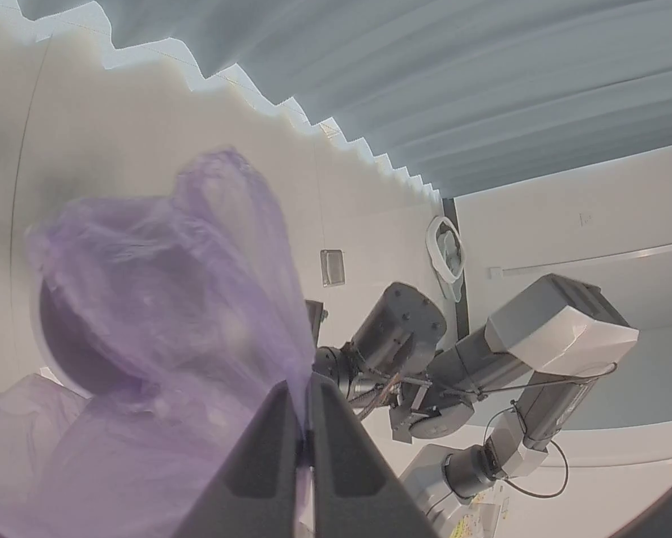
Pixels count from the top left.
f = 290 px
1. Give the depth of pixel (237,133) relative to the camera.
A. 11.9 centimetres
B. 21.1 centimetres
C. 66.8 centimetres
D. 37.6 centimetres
C. 66.8 centimetres
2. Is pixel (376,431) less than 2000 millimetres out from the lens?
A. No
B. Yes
B. Yes
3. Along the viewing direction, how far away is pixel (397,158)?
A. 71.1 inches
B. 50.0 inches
B. 50.0 inches
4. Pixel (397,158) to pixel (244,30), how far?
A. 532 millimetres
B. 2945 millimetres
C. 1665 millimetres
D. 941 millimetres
D. 941 millimetres
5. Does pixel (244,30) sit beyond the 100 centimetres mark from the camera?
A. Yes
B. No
B. No
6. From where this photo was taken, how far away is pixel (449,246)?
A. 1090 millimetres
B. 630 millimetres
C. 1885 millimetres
C. 1885 millimetres
